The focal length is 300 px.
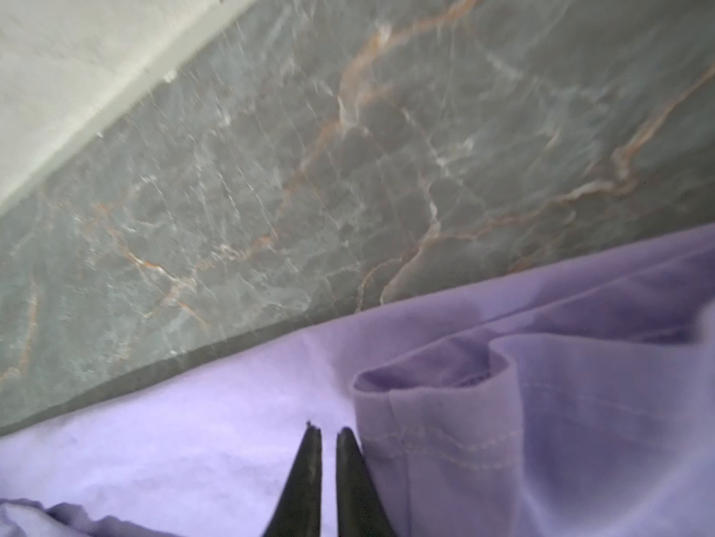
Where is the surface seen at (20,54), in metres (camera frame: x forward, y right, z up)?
(0.141, -0.176, 0.105)

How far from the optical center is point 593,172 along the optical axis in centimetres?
8.9

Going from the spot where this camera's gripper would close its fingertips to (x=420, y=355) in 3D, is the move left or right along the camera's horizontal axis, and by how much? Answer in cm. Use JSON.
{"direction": "right", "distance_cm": 3.1}

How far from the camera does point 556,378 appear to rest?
0.092 meters

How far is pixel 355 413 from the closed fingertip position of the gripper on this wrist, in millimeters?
21

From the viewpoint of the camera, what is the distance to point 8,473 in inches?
8.71

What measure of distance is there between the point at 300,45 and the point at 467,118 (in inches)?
2.81

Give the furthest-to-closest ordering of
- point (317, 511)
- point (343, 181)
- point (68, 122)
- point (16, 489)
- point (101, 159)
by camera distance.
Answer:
point (16, 489) → point (68, 122) → point (101, 159) → point (343, 181) → point (317, 511)

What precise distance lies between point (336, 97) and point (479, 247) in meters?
0.072

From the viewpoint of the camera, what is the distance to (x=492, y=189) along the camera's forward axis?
0.097m

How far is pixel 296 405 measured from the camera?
0.120 m

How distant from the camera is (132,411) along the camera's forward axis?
15.2 cm

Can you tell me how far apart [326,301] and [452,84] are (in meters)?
0.082

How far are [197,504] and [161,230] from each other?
0.131 meters

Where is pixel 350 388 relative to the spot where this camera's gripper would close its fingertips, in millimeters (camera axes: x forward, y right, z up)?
(20, 7, 8)

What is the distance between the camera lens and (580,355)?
8.9cm

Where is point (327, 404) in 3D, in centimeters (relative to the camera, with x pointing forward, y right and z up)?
(11.6, -1.2, -4.9)

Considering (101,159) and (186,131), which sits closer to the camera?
(186,131)

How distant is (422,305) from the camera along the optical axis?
0.104 meters

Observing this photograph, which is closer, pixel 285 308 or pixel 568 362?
pixel 568 362

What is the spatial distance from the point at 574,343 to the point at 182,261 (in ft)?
0.526

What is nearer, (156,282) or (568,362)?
(568,362)

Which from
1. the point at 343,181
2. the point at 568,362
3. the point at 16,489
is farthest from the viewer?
the point at 16,489

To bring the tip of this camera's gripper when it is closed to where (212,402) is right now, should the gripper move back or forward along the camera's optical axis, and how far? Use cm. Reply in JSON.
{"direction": "forward", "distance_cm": 3.9}

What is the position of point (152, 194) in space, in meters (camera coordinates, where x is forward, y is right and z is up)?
(0.150, -0.110, 0.037)

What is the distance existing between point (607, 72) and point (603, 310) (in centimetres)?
5.9

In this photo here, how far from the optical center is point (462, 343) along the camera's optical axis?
0.100 metres
